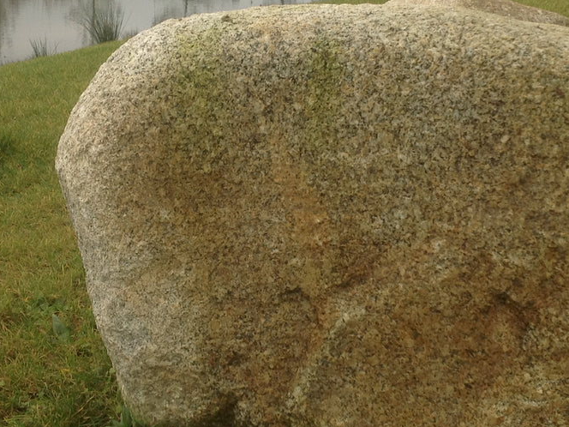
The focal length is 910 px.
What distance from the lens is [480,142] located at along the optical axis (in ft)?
9.13

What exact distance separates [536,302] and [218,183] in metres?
1.10

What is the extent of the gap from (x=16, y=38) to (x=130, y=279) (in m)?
16.2

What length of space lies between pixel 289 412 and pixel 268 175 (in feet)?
2.73

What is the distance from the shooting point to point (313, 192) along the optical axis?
9.78ft

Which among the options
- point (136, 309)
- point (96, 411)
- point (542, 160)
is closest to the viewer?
point (542, 160)

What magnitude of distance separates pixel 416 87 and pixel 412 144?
18 centimetres

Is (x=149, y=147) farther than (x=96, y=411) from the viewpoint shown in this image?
No

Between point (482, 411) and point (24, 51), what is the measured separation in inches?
596

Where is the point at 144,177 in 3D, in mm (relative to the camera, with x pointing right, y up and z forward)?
(-477, 123, 3089)

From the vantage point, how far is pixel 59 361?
170 inches

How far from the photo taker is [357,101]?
289 cm

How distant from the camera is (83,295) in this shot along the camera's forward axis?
16.6 feet

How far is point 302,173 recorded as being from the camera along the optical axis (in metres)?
2.98

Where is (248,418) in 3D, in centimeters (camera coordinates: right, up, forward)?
(-12, -72, 324)

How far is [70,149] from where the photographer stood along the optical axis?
326cm

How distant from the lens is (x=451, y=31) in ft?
9.46

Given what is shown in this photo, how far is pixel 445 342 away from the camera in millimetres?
2961

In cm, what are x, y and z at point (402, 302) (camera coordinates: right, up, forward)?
(38, -28, 296)

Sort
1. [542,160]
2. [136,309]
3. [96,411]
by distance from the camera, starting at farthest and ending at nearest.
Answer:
[96,411]
[136,309]
[542,160]

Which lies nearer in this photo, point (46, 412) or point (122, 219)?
point (122, 219)

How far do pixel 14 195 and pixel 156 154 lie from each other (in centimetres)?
394

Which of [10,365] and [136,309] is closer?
[136,309]
